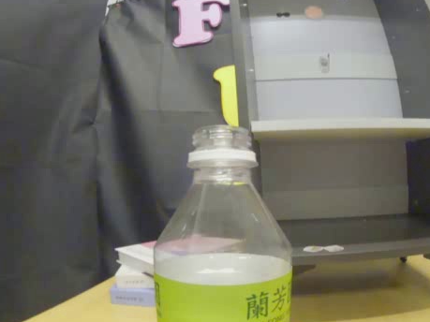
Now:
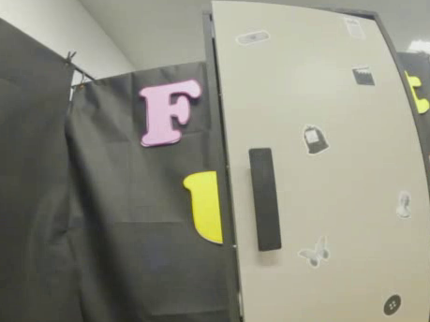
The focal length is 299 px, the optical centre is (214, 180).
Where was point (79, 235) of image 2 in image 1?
[105, 127]
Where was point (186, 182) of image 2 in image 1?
[216, 74]
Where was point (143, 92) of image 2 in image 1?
[176, 2]
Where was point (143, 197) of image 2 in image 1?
[173, 90]
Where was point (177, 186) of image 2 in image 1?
[207, 79]
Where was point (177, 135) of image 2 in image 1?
[209, 35]
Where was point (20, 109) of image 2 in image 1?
[53, 14]
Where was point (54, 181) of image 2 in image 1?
[85, 78]
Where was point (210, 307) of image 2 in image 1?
hidden
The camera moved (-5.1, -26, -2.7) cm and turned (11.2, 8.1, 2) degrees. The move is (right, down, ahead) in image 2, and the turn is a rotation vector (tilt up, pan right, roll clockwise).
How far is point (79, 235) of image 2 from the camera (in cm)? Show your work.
Match in image 1: (105, 127)
Lens distortion: too large to triangulate
Depth by eye ≈ 117.4 cm
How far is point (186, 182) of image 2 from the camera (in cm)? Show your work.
Match in image 1: (216, 74)
Lens distortion: too large to triangulate
Depth by eye ≈ 125.3 cm
